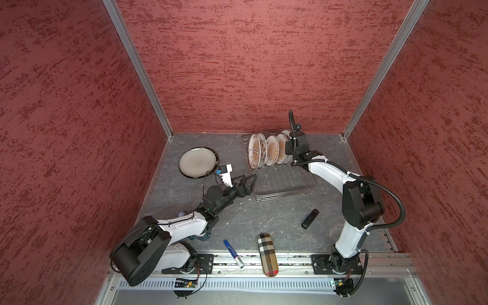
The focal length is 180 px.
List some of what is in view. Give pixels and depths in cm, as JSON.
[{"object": "white grey line plate", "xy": [197, 162], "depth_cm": 106.3}, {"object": "dark rimmed cream plate", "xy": [197, 162], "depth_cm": 106.2}, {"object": "black usb stick", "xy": [305, 224], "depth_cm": 83.7}]
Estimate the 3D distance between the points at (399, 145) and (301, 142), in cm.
49.1
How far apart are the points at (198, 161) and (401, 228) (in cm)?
104.6
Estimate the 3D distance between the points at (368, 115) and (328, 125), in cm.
23.6
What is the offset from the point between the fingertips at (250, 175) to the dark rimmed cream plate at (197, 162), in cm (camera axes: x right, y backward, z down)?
-30.6, -26.5, -4.0
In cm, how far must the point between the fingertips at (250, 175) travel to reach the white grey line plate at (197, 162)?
40.8
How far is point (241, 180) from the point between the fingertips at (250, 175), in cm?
10.3
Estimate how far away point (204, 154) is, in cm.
109.9
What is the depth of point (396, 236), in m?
0.85
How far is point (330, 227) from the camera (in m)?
0.86
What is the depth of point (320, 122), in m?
1.21
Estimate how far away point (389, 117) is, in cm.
90.9
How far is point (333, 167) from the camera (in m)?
0.60
